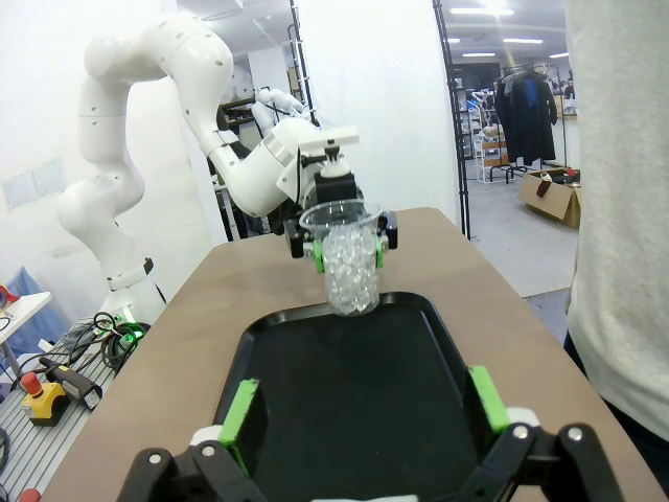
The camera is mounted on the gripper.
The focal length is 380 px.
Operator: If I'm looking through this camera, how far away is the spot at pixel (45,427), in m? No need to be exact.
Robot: about 0.55 m
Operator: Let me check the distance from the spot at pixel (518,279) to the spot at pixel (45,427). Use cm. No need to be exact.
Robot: about 250 cm
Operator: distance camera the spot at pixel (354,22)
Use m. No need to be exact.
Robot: about 2.08 m
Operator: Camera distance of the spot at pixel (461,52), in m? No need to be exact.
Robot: about 4.42 m
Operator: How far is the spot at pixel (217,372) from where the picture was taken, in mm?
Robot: about 451 mm
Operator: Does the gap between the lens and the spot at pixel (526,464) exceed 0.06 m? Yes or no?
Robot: yes
